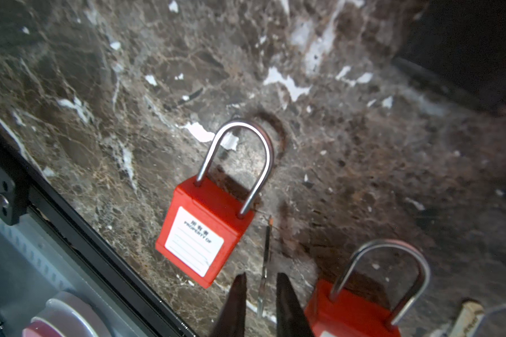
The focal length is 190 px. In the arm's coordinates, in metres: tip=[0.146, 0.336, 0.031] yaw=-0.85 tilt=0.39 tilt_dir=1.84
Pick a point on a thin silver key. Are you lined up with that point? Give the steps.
Thin silver key: pixel (265, 264)
Where the gripper would land: (268, 258)
Error right in the image: about -0.001 m
Error up in the image: about -0.003 m
Image right, in the arm's axes = (cos(yaw), sin(yaw)) = (cos(-0.85), sin(-0.85)) = (0.660, -0.751)
Image up, in the arm's axes = (-sin(yaw), cos(yaw)) = (0.751, 0.660)
Move = error right * image right + error up * image up = -0.001 * (0.660, -0.751) + (-0.003) * (0.751, 0.660) = (-0.003, -0.001) m
New position = tip + move = (0.146, 0.336) + (-0.003, -0.001) = (0.143, 0.335) m
Distance to move = sqrt((-0.003)^2 + (-0.001)^2) = 0.003 m
Lined up (within 0.02 m)? 0.003 < 0.02, so yes
